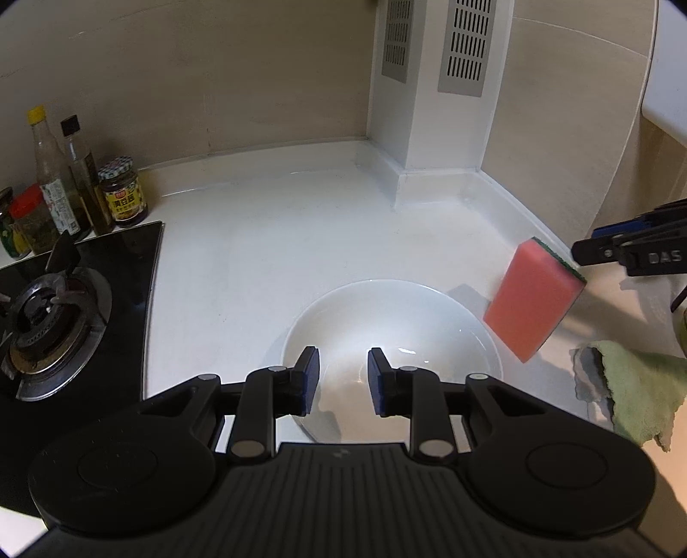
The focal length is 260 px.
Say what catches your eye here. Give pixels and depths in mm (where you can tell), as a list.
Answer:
- white counter (266, 258): 325 mm
- stove (56, 318)

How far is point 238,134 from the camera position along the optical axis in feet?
1.299

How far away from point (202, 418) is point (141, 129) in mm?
455

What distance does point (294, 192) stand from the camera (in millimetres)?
440

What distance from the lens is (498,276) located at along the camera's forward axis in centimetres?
33.6

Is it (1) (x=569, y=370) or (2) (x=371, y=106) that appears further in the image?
(2) (x=371, y=106)

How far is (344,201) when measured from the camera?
1.407ft

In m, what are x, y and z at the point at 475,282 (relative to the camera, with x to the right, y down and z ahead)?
(0.175, 0.001, 0.324)

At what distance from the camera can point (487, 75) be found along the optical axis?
0.279 meters

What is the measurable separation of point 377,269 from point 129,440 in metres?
0.301

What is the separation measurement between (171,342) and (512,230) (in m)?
0.462

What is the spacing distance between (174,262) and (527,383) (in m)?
0.429

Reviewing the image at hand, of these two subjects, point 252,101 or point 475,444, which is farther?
point 252,101

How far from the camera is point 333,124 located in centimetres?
43.9

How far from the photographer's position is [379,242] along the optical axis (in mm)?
362

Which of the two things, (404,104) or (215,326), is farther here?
(404,104)

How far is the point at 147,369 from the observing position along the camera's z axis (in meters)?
0.207

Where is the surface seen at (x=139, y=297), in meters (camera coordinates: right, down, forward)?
(-0.225, 0.018, 0.257)
